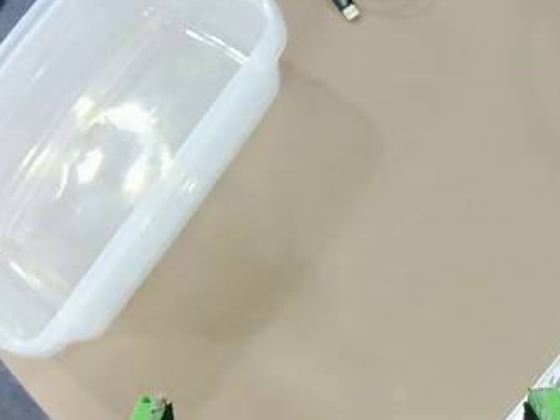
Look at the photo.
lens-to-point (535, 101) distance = 51.2 centimeters
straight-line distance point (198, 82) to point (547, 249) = 34.5 centimeters
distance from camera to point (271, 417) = 48.4 centimeters
